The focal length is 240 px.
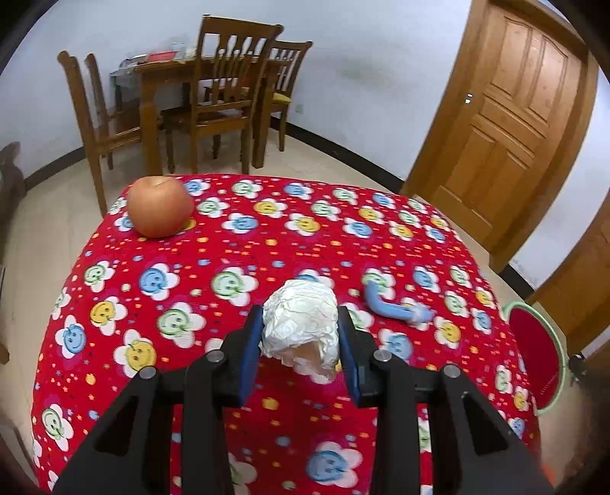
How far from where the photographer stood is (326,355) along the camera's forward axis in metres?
0.096

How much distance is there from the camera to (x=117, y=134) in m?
0.718

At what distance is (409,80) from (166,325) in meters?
1.745

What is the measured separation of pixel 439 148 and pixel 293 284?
1761 millimetres

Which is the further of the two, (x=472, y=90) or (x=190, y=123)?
(x=472, y=90)

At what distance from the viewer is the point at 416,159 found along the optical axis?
4.553ft

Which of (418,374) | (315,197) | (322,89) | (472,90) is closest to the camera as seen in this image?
(418,374)

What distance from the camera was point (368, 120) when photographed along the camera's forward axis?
1.494 metres

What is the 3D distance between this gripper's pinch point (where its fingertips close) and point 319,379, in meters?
0.068

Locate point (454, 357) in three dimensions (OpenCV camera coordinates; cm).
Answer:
(15.4, 10.7, 18.3)

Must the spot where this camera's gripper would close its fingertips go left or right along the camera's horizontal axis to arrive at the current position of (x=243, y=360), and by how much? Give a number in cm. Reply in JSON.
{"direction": "left", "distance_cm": 2.0}

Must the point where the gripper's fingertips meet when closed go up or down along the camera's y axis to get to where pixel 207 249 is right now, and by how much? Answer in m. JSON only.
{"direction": "up", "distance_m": 0.037}

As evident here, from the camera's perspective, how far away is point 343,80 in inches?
56.33

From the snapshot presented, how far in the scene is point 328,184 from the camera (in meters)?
0.356

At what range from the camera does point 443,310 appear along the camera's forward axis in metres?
0.225

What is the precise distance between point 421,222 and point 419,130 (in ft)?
4.425

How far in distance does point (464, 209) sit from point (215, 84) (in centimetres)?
180.8

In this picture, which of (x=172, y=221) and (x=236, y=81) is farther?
(x=236, y=81)

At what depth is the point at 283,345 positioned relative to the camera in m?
0.095

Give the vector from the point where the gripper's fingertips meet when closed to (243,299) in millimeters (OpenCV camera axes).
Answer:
(-50, 6, 63)

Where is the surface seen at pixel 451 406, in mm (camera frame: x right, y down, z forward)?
(42, 44, 45)

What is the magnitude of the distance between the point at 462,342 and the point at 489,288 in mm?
139

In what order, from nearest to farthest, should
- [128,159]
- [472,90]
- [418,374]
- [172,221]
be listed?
[418,374], [172,221], [472,90], [128,159]

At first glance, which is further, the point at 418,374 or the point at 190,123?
the point at 190,123

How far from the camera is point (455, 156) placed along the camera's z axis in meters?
1.351

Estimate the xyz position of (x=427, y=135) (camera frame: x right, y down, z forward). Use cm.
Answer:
(82.5, -76.7, 124.7)

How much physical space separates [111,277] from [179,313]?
0.088 m
